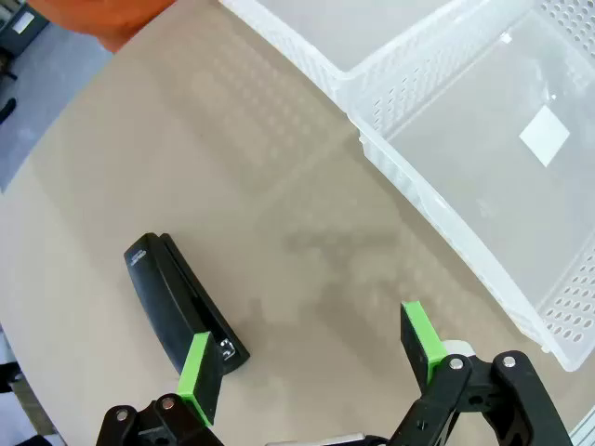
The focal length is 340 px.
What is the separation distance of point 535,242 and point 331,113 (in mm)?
193

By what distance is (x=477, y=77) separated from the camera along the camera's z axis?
0.240 meters

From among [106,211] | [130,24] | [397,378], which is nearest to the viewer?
[397,378]

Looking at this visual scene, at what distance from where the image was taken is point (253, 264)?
9.94 inches

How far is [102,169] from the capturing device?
0.928ft

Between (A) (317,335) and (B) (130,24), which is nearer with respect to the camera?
(A) (317,335)

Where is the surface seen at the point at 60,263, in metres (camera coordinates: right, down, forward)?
(-0.240, 0.035, 0.280)

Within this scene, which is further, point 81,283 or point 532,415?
point 81,283

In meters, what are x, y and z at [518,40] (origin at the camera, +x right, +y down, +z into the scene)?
(0.209, -0.179, 0.237)

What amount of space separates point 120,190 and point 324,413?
0.257m

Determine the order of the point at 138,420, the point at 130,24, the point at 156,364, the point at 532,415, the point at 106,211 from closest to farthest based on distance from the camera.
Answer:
1. the point at 532,415
2. the point at 138,420
3. the point at 156,364
4. the point at 106,211
5. the point at 130,24

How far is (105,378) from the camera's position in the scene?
26.0 cm

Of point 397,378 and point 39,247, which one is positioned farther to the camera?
point 39,247

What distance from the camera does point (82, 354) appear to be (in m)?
0.266

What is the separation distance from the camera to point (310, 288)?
245mm

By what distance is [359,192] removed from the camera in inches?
9.73

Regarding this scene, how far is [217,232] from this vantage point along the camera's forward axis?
0.259 meters

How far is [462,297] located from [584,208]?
0.141 m

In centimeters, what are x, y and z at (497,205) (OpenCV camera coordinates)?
(15.2, -1.7, 22.8)

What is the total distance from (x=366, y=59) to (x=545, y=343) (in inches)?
7.93

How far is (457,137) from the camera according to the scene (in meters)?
0.237

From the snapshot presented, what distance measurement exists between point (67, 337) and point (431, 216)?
1.125ft

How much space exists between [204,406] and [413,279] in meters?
0.178
